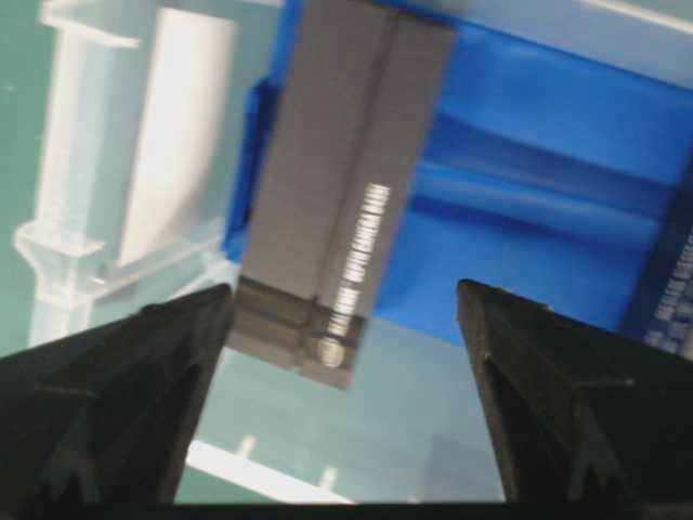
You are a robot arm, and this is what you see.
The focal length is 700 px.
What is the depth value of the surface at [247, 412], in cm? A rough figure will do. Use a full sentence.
The surface at [247, 412] is at a depth of 28 cm.

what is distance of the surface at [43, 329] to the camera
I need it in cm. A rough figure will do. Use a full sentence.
Seen from the camera, the surface at [43, 329] lies at a depth of 25 cm.

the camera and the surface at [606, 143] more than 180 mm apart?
Yes.

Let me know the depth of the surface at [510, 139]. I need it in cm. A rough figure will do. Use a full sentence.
The estimated depth of the surface at [510, 139] from the camera is 33 cm.

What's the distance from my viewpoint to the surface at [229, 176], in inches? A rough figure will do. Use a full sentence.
From the viewpoint of this photo, the surface at [229, 176] is 13 in away.

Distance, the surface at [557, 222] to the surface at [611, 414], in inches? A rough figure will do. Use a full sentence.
distance from the surface at [557, 222] to the surface at [611, 414] is roughly 10 in

